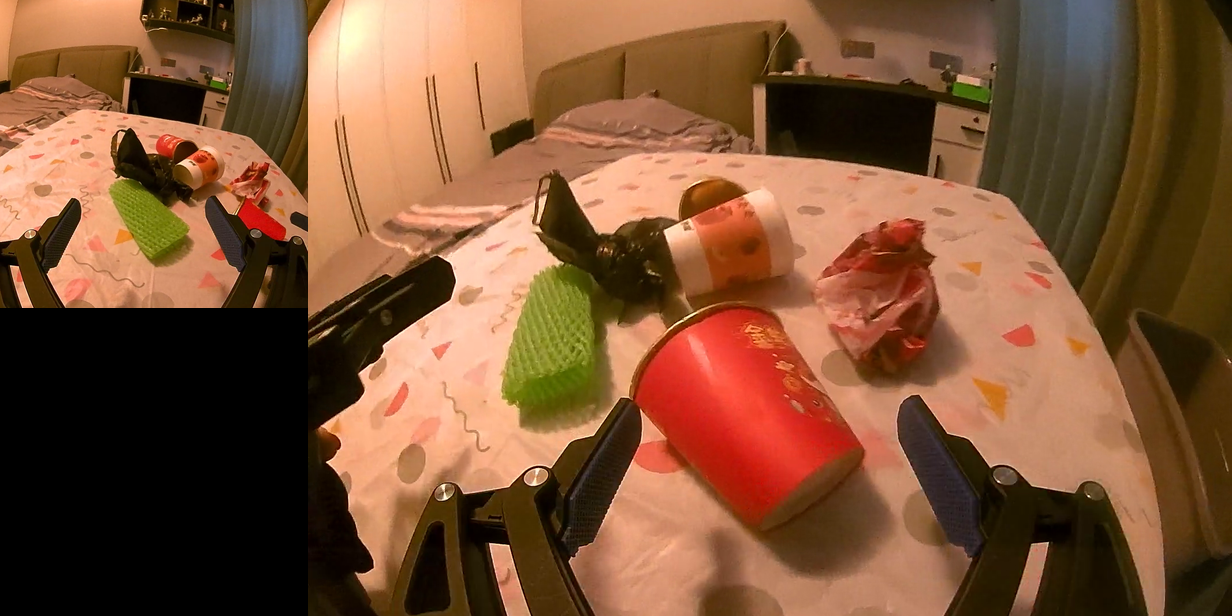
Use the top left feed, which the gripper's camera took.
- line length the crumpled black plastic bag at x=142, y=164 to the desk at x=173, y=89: 138.6 cm
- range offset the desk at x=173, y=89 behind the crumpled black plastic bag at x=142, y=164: 123.3 cm
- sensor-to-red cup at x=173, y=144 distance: 31.8 cm
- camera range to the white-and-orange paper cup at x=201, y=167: 26.4 cm
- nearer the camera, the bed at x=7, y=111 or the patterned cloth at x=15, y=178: The patterned cloth
